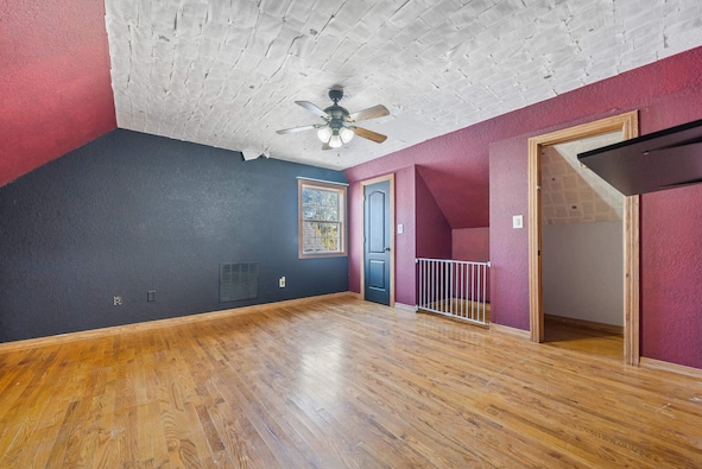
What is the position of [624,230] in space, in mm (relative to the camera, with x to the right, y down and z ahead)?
(2351, -26, 2536)

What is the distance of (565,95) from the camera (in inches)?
110

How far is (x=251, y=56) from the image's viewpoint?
7.27ft

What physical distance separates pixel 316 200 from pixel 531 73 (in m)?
3.66

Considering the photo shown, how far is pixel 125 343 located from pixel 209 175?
2.35 meters

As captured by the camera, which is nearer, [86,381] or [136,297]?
[86,381]

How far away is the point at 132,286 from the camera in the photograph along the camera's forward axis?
11.7 ft

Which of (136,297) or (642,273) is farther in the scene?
(136,297)

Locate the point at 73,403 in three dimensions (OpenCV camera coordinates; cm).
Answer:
(-187, 114, 189)

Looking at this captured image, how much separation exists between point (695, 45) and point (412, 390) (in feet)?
10.4

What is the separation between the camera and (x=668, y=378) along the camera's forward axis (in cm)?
221

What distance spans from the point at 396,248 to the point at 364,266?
803 millimetres

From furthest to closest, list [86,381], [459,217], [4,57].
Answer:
[459,217], [86,381], [4,57]

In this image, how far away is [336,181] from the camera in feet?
18.2

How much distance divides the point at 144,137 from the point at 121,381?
295 cm

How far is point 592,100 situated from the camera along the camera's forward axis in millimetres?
2683

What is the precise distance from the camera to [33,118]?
2351mm

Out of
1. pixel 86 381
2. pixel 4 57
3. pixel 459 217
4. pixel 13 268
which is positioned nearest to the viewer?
pixel 4 57

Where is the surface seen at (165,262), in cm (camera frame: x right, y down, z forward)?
(-246, 38, 380)

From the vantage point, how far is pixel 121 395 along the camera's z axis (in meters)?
1.98

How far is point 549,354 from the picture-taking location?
2.71 m

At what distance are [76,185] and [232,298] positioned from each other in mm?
2276

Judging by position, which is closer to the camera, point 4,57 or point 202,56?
point 4,57
